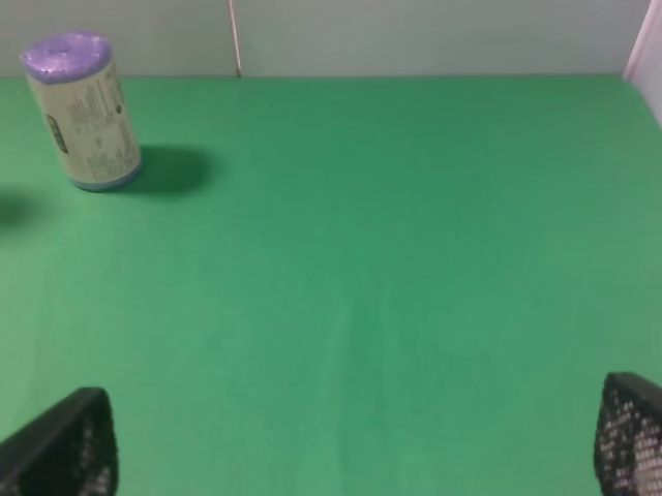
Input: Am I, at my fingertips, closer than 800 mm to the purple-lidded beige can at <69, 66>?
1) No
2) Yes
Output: 2
